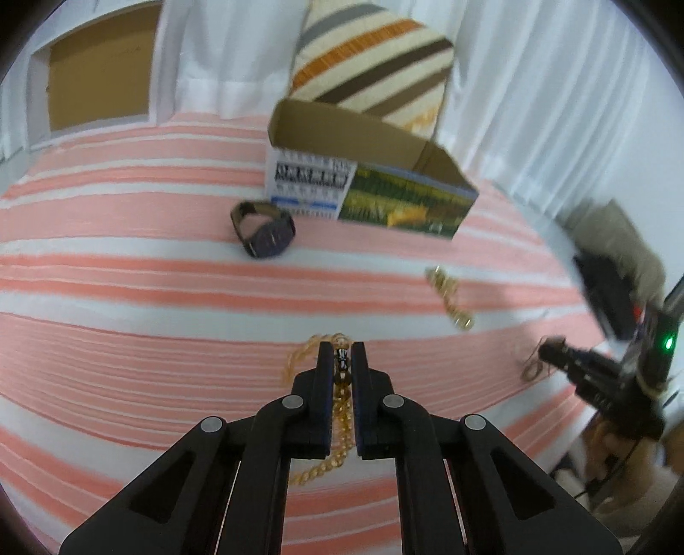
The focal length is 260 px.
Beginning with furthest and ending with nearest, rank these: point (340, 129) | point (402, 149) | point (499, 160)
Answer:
point (499, 160) > point (402, 149) > point (340, 129)

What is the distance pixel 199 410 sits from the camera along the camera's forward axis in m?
0.135

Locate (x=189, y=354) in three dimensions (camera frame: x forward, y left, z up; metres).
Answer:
(0.158, 0.105, -0.051)

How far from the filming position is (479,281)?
12.79 inches

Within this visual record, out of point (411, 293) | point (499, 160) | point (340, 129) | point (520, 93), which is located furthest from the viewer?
point (499, 160)

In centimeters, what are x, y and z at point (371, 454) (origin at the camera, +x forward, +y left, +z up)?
(6.0, -0.9, -4.7)

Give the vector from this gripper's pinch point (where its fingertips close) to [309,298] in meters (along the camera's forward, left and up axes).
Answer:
(0.093, 0.025, 0.021)

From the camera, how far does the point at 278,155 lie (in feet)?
0.758

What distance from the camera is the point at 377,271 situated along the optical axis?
0.889 ft

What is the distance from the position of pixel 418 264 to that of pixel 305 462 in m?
0.244

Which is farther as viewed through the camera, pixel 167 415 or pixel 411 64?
pixel 411 64

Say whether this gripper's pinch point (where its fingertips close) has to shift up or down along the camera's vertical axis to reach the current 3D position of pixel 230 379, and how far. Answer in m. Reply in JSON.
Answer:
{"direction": "down", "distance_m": 0.031}

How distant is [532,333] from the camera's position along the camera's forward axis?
28.9cm

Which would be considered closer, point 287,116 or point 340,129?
point 287,116

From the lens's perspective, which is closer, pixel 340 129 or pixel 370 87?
pixel 340 129

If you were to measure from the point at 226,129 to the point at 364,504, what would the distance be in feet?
1.935

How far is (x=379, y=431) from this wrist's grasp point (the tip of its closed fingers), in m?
0.068

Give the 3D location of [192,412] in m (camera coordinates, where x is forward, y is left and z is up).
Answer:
(0.133, 0.093, -0.083)

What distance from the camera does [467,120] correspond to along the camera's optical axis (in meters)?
0.572

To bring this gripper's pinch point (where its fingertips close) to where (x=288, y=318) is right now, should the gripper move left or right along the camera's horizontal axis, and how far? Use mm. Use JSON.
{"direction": "left", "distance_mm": 40}

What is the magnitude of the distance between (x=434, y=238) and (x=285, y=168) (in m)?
0.226

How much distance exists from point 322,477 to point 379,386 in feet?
0.332

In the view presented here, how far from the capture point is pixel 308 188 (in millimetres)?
268

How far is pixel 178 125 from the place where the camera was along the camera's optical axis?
0.396 meters

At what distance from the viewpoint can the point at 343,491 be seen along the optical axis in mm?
127

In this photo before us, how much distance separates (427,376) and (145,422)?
0.216 m

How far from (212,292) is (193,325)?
3.4 cm
